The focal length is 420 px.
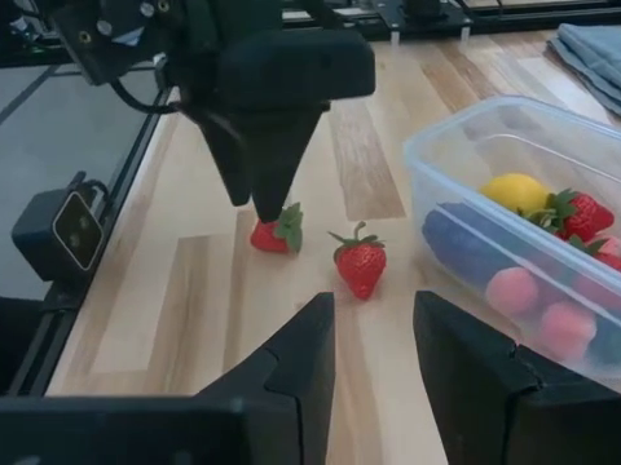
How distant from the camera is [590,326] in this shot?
20.2 cm

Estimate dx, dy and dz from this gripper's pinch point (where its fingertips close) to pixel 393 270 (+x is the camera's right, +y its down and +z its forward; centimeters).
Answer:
(4.1, 0.7, 18.1)

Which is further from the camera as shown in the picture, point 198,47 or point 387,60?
point 387,60

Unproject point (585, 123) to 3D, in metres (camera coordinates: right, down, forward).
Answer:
(0.176, -0.070, 0.257)

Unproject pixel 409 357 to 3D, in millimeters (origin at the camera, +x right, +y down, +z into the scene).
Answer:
(58, 72, 240)

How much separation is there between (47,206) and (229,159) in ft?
0.398

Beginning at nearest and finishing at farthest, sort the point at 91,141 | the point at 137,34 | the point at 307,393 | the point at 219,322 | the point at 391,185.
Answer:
the point at 307,393, the point at 137,34, the point at 219,322, the point at 391,185, the point at 91,141

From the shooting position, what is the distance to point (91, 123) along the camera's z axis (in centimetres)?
238.6

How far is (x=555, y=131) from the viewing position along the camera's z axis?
0.274 m

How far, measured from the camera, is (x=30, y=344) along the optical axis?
10.72 inches

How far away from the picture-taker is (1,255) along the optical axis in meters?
1.625

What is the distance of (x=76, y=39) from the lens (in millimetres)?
184

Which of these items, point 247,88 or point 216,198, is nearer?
point 247,88

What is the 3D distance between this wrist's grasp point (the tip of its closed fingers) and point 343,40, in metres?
0.118

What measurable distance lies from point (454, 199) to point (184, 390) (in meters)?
0.182

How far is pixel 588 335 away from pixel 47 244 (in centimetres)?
31.4

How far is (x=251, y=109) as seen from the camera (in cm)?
19.3

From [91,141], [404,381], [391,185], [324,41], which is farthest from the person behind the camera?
[91,141]

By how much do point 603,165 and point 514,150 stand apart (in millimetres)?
61

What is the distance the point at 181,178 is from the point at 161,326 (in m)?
0.164

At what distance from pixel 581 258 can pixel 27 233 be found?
30.5 centimetres

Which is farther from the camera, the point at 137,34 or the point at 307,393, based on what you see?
the point at 137,34

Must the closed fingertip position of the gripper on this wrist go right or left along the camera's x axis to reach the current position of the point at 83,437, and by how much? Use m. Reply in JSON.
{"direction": "left", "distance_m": 0.037}

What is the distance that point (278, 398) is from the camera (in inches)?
2.21

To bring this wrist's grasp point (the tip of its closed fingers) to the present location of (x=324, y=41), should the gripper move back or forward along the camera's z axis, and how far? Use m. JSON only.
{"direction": "forward", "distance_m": 0.062}

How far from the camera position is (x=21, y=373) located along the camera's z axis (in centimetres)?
25.2

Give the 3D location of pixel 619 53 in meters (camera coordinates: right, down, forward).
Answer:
(0.384, -0.223, 0.497)
